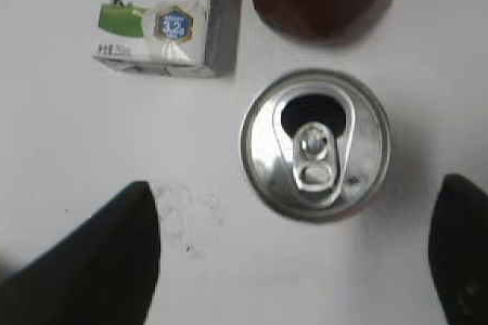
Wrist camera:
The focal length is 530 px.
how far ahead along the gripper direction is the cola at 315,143 The cola at 315,143: 58 millimeters.
